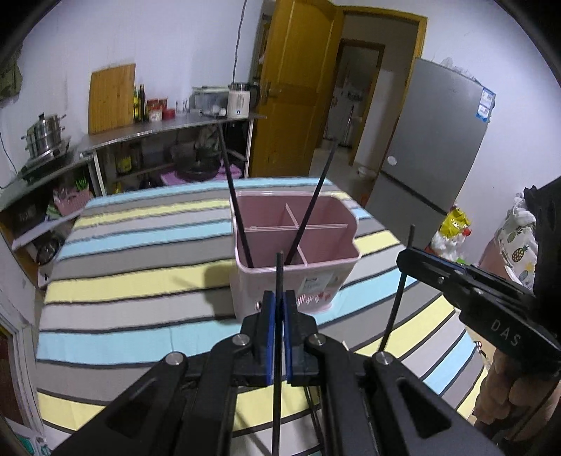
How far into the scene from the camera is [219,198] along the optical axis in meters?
0.497

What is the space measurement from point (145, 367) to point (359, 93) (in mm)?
4350

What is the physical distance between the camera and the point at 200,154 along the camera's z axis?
4.565ft

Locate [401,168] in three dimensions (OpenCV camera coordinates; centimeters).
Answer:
(70.0, -41.2, 102.7)

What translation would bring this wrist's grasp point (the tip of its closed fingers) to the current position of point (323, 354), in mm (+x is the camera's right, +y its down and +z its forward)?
(17, 7, -61)

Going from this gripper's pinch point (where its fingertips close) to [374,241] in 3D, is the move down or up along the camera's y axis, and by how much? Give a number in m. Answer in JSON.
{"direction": "up", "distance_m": 0.033}

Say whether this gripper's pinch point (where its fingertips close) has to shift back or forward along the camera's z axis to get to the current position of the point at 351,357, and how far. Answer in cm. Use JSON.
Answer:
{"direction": "back", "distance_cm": 6.1}

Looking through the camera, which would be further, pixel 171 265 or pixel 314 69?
pixel 314 69

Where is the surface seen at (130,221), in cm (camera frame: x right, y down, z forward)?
(-30.8, -4.1, 37.6)

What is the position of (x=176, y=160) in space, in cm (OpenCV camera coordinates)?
(-70.4, -56.2, 132.3)

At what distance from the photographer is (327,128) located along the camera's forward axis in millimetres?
3265

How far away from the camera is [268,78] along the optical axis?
3.994 ft

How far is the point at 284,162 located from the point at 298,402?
193.4 cm

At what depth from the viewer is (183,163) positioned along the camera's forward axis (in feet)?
4.308

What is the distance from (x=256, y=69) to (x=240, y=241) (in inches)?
73.63

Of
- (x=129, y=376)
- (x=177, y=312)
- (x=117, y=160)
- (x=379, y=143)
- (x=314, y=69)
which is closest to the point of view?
(x=129, y=376)

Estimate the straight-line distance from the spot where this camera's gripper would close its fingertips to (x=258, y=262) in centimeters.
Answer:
12.6

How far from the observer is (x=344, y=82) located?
2.901 m

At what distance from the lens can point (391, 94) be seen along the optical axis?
203.6cm

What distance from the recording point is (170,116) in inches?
44.19

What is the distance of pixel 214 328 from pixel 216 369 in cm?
21.5

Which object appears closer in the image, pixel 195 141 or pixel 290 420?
pixel 290 420

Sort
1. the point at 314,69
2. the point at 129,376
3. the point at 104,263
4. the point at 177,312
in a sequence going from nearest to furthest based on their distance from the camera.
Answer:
the point at 129,376 → the point at 177,312 → the point at 104,263 → the point at 314,69

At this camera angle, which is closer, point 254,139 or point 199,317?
point 199,317

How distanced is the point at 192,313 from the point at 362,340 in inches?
9.60

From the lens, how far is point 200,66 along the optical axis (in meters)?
1.107

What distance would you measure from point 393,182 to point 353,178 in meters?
1.581
